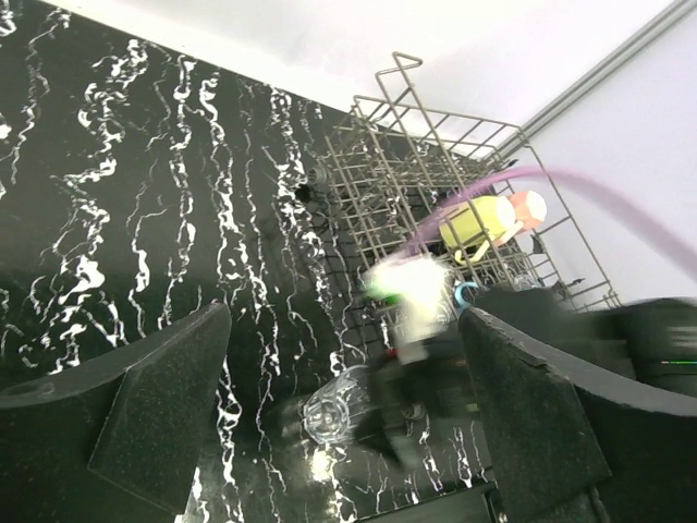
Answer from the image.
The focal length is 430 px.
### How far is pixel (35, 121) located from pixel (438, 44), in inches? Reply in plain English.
Somewhere around 25.9 inches.

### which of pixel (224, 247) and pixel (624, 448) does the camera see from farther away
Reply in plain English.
Pixel (224, 247) is the farther one.

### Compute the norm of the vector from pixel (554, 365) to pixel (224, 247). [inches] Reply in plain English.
It comes to 20.1 inches.

